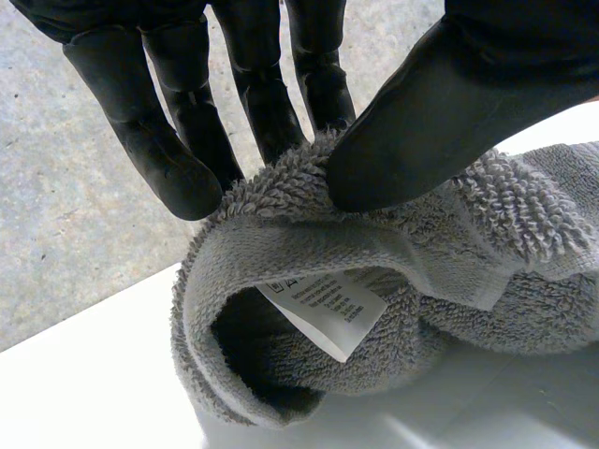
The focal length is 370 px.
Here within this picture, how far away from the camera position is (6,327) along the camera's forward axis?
1.704 ft

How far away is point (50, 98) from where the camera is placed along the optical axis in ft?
1.72

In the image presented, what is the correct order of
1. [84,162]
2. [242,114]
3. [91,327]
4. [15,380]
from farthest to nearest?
[242,114] → [84,162] → [91,327] → [15,380]

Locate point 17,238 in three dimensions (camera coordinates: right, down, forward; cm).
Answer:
(-40.3, 1.6, 51.8)

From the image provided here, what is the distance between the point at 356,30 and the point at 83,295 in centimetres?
71.9

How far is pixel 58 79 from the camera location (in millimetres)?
526

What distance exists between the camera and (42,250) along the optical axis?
1.750 ft

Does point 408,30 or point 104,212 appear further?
point 408,30

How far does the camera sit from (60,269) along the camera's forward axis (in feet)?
1.79

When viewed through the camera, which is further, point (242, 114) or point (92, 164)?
point (242, 114)

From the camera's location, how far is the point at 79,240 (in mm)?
555

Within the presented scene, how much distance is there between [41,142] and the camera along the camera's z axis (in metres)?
0.52

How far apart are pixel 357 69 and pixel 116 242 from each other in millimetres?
585

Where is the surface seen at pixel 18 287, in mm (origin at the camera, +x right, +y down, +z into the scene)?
(-405, 86, 523)

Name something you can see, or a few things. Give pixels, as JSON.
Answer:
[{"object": "grey towel", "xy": [487, 253]}, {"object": "small white tag", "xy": [328, 313]}]

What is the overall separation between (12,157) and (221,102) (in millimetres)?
320

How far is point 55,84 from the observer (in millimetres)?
525

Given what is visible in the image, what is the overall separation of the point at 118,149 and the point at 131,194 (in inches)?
2.83
